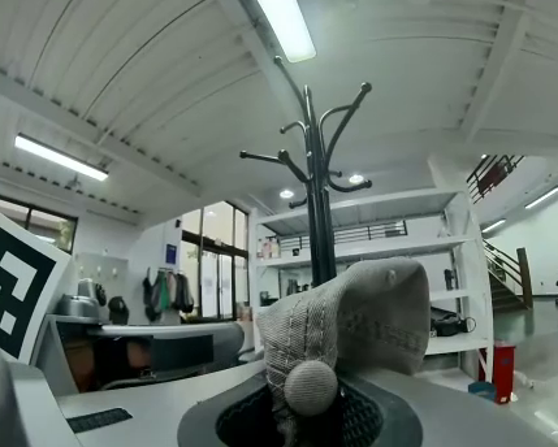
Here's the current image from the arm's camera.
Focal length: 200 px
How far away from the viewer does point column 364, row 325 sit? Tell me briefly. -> About 0.09 metres from the camera.
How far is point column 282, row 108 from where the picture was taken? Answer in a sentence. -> It's about 1.85 metres away.
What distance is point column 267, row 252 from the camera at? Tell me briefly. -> Approximately 1.76 metres.
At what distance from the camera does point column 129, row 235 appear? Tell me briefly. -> Looks like 3.38 metres.
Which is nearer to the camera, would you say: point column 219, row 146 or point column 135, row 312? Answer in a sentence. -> I'd say point column 219, row 146.
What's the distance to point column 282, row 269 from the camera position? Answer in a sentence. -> It's 2.07 metres away.
